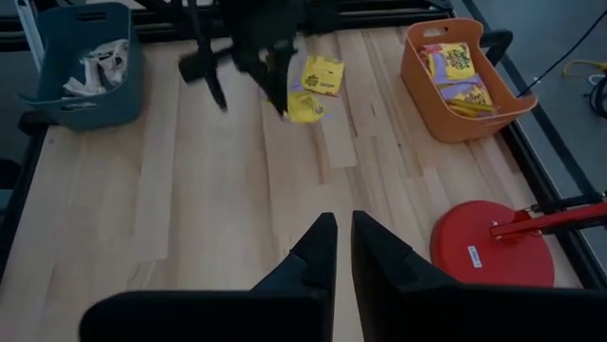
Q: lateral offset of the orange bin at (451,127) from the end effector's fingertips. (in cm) 20.2 cm right
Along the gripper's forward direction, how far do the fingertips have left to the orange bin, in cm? roughly 34.7 cm
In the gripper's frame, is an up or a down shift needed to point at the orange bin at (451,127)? down
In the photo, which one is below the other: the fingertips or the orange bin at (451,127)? the fingertips
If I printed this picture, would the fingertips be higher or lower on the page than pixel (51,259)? higher
